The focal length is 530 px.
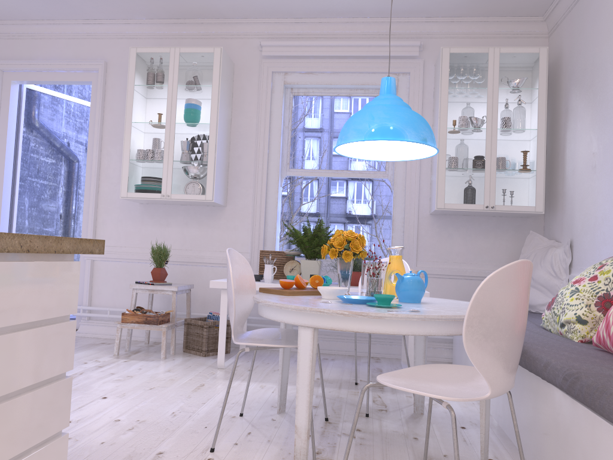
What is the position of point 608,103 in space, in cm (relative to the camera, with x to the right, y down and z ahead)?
(189, -79, 332)

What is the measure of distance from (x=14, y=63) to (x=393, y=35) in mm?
3586

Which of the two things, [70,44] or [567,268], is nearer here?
[567,268]

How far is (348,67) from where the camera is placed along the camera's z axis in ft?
15.5

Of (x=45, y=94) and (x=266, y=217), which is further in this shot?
(x=45, y=94)

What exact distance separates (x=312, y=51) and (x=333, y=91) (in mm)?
400

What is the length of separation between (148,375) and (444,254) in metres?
2.56

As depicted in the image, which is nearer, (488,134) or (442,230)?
(488,134)

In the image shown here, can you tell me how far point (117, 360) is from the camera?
12.7ft

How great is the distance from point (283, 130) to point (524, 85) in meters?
2.07

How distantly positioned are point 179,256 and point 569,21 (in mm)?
3723

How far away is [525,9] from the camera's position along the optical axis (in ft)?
14.3

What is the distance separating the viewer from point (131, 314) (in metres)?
4.01

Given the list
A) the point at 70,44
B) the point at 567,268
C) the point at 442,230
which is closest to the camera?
the point at 567,268

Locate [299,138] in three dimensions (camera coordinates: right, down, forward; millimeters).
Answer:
(-69, -841, 4893)

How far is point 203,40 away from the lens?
16.1 ft

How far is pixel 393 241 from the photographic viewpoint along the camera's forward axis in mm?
4628

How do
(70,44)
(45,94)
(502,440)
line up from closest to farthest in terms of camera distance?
1. (502,440)
2. (70,44)
3. (45,94)

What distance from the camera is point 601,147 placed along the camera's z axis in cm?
339

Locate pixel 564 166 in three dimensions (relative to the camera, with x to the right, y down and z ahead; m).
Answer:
(1.96, -0.49, 4.05)

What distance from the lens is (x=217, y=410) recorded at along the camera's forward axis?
2759 millimetres

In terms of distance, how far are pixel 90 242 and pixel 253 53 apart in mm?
3678

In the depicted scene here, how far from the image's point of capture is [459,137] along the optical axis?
13.7ft
